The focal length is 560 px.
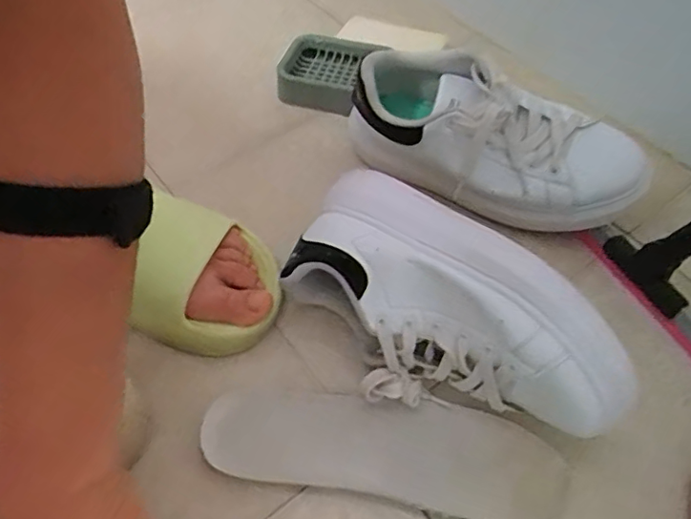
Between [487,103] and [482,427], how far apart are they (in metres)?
0.258

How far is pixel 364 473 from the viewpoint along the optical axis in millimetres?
377

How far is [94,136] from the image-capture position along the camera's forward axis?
0.874 ft

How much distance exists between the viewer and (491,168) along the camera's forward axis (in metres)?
0.469

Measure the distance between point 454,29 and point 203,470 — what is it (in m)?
0.585

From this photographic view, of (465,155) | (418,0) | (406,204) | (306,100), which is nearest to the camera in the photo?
(406,204)

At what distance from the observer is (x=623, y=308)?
1.522 feet

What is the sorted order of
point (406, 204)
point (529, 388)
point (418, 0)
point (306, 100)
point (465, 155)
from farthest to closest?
point (418, 0), point (306, 100), point (465, 155), point (406, 204), point (529, 388)

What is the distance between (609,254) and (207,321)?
0.345 metres

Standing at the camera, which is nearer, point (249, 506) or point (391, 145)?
point (249, 506)

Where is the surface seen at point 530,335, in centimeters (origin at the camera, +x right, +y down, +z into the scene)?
(11.6, 4.8, 35.5)

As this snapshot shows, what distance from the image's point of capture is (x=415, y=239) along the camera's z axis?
397 mm

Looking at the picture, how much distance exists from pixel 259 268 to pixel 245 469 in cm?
15.3

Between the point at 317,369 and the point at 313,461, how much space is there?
0.072m

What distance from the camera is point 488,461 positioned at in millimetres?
388

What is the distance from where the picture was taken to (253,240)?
18.31 inches

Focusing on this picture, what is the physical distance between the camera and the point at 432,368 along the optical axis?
1.346ft

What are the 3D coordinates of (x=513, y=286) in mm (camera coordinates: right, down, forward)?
(108, 17, 362)

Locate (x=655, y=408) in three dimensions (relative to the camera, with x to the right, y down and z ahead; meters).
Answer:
(0.228, 0.110, 0.416)

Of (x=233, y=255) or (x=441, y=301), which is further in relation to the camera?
(x=233, y=255)

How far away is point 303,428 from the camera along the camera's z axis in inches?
15.69

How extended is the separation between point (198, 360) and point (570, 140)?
349 millimetres
